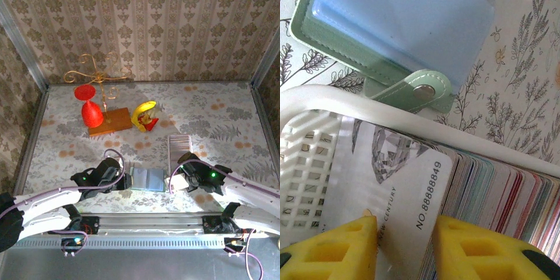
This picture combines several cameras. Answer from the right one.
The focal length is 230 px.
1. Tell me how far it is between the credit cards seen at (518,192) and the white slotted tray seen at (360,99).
10.5 centimetres
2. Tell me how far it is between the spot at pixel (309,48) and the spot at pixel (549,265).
12.3 centimetres
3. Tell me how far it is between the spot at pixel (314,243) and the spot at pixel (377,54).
9.0 centimetres
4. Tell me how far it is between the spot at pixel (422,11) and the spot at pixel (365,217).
10.6 centimetres
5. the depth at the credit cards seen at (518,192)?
Approximately 13.6 centimetres.
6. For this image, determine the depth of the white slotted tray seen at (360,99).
Close to 8.4 centimetres.
